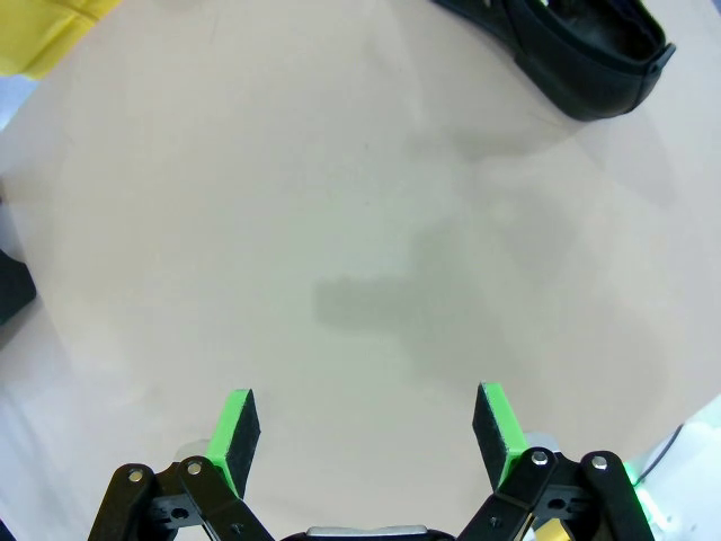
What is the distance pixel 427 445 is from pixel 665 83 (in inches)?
13.93

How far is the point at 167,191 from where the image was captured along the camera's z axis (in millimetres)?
294

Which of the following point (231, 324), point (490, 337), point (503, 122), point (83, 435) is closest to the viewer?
point (503, 122)

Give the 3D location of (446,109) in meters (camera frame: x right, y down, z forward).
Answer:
(0.060, -0.117, 0.263)

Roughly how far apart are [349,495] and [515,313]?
0.204 meters

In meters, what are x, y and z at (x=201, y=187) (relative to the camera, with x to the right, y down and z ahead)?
(-0.122, -0.070, 0.291)

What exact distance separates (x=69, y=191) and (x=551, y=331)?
430 mm

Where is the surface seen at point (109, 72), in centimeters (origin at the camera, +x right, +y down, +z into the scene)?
(-22.5, -18.5, 28.5)

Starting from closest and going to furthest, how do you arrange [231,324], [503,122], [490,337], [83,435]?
[503,122] < [490,337] < [231,324] < [83,435]

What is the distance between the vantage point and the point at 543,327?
278mm

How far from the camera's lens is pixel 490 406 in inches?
4.55

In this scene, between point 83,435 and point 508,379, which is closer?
point 508,379

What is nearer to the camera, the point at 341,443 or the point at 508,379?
the point at 508,379

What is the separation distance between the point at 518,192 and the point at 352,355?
16.8 centimetres

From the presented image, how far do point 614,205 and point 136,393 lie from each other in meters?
0.430

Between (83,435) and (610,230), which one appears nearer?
(610,230)

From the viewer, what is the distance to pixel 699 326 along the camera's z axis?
0.857 feet

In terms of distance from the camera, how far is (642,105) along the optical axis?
242mm

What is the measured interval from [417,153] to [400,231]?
0.055m

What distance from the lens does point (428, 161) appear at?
0.270 m

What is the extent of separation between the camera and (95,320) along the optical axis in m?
0.321

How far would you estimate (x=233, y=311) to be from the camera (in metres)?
0.302

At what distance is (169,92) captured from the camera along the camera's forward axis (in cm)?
28.2
